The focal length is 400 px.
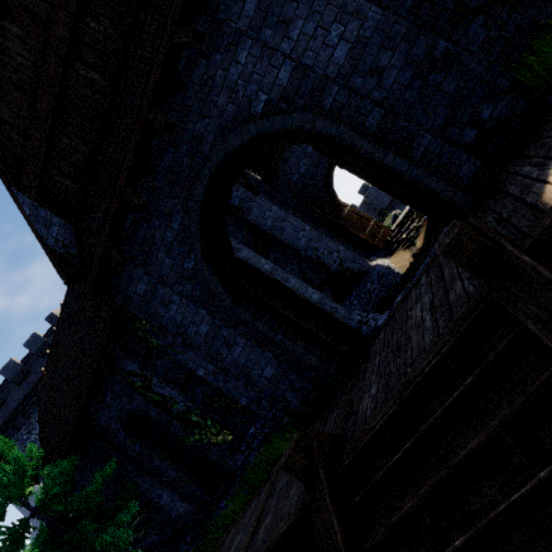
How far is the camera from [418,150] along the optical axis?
5.79 m

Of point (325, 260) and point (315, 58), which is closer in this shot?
point (315, 58)

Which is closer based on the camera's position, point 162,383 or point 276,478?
point 276,478

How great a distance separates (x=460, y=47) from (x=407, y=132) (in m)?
3.47

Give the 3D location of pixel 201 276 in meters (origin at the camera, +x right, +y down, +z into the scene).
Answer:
(-1.39, 0.01, 7.44)

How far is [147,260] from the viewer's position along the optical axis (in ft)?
25.3

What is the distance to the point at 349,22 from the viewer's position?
555 centimetres

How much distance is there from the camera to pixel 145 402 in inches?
510

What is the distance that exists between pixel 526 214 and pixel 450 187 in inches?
72.9

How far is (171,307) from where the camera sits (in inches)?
307

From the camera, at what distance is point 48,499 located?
38.7 feet

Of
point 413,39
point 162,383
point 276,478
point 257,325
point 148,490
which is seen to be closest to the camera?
point 413,39

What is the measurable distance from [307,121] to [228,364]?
4.58 metres

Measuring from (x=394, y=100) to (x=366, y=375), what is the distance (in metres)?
3.87

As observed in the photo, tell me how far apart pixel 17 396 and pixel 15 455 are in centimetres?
2201

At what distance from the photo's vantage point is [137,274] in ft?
25.6

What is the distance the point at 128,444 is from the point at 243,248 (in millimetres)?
8360

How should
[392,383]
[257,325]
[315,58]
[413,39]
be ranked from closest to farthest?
[392,383]
[413,39]
[315,58]
[257,325]

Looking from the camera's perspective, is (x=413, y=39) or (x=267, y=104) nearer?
(x=413, y=39)

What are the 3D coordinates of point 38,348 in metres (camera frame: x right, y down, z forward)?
(-18.61, 5.65, 30.80)

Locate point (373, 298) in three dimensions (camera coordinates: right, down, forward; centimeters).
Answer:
(349, 84, 1474)

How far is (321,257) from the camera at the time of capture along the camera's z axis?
50.0ft

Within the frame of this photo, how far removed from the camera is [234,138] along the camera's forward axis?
6249 millimetres
